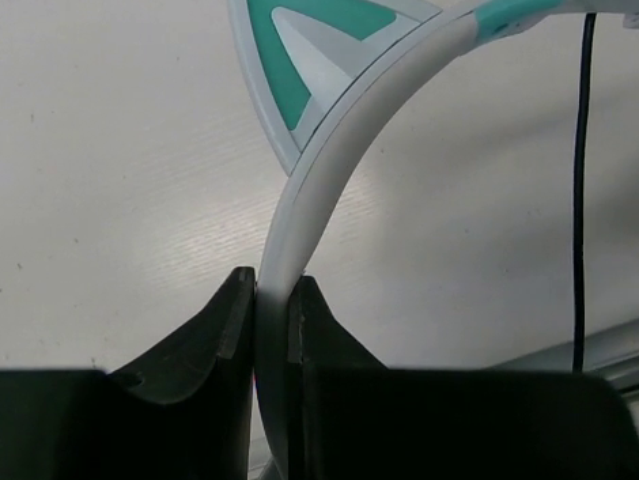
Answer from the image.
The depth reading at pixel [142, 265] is 36.7 centimetres.
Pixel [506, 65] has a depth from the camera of 32.5 centimetres.
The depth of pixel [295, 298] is 12.1 centimetres.
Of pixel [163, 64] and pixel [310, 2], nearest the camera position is pixel [310, 2].
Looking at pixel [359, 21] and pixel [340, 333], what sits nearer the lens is pixel [340, 333].
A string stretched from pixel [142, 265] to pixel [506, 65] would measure 27.0 centimetres.
